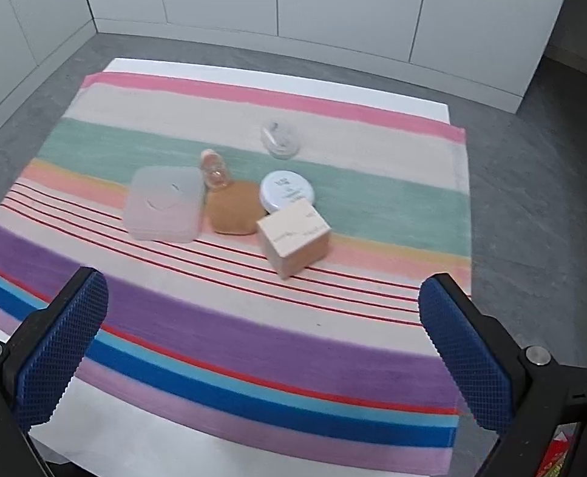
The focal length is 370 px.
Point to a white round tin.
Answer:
[287,192]

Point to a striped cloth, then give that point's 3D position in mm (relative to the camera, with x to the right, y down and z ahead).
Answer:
[247,348], at (-39, 100, 327)

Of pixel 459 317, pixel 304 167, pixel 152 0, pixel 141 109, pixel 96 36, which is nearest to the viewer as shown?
pixel 459 317

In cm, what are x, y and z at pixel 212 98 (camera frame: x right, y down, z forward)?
(-11.1, -19.2, 48.0)

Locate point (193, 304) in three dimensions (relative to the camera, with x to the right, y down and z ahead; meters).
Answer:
(-0.093, 0.065, 0.344)

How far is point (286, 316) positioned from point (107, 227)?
0.710 feet

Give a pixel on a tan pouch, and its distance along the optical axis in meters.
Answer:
(234, 212), 0.376 meters

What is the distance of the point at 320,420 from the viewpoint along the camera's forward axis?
29.7 cm

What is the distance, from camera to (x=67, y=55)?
126.5 centimetres

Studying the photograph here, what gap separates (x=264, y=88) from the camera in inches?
19.42

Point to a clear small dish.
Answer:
[281, 139]

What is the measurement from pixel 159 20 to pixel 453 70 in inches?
45.14

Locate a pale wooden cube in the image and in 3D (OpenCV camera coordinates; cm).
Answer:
(294,240), at (0.1, 0.2, 32.3)

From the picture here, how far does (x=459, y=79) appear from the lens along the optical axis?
111.5 centimetres

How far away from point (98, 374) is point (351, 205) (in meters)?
0.311

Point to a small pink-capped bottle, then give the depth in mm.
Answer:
(214, 169), 394 mm

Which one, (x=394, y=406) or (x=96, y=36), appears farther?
(x=96, y=36)

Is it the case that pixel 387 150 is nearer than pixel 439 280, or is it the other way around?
pixel 439 280

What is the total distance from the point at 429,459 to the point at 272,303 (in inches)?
8.36

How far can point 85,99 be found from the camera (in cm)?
47.9

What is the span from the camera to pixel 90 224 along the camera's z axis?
378 mm

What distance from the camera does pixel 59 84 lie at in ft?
3.879

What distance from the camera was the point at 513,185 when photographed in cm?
99.8
